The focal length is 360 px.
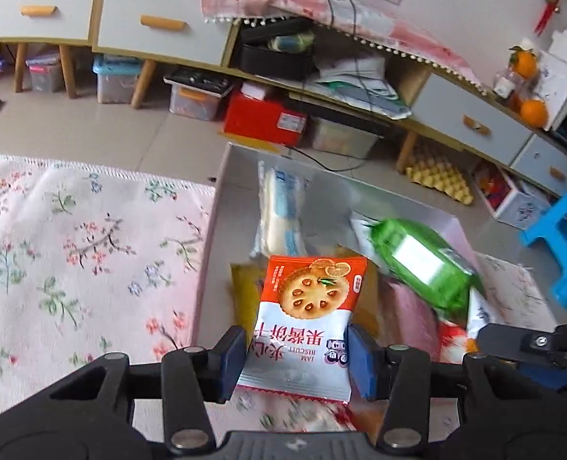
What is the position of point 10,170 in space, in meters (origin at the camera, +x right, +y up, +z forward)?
(-0.248, 0.058, 0.256)

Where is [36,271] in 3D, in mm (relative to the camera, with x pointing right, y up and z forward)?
(-171, -26, 204)

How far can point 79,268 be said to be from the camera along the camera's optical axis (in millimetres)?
220

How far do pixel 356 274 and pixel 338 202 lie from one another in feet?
0.63

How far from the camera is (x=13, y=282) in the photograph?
19.1 cm

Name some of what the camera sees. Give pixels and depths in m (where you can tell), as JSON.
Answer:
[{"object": "pink snack box", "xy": [221, 212]}, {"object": "floral cloth", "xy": [32, 270], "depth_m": 0.204}]

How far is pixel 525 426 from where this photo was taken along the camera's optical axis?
0.170ft

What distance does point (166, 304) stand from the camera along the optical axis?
0.23 m

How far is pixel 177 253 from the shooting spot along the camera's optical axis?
257mm

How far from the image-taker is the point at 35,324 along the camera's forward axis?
180 millimetres

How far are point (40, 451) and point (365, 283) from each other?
0.736 ft

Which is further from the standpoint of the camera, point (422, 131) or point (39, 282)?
point (422, 131)

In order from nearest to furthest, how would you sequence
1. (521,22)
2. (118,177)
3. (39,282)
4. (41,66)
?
(39,282)
(118,177)
(41,66)
(521,22)

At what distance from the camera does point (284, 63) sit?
33.81 inches

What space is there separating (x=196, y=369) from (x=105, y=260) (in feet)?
0.55

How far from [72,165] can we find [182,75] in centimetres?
73.0

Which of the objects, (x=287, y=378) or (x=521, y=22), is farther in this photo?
(x=521, y=22)

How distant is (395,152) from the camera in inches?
49.15
